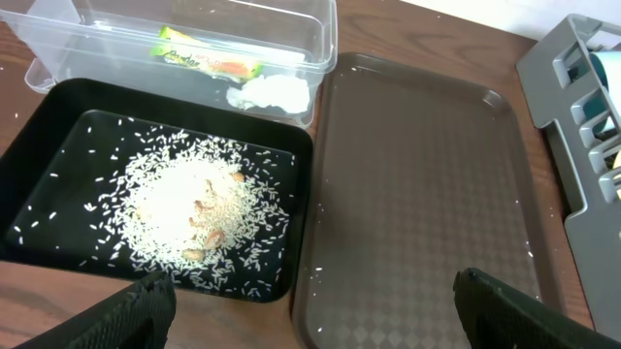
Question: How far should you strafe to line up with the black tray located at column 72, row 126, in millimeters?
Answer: 261 millimeters left

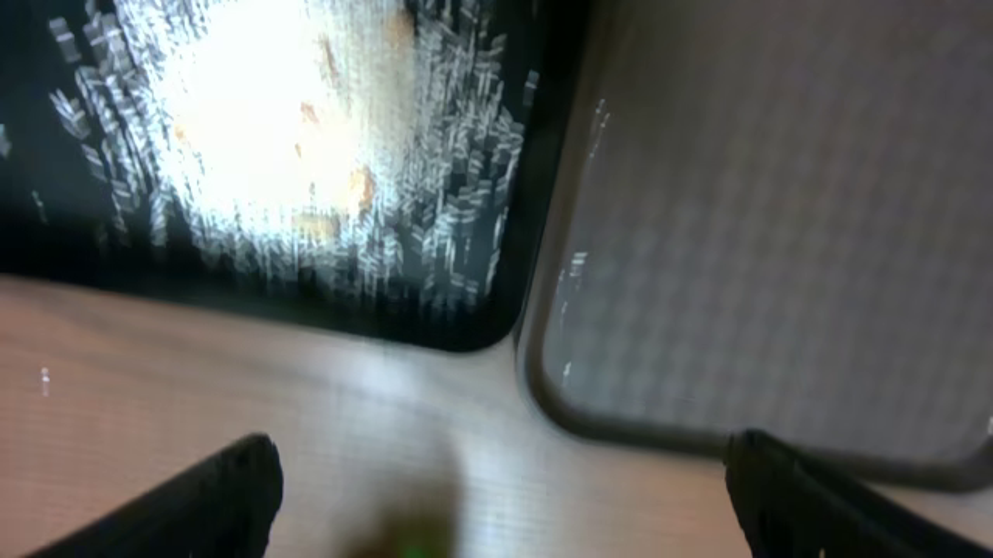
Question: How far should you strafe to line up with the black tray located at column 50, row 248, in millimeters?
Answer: 198 millimeters left

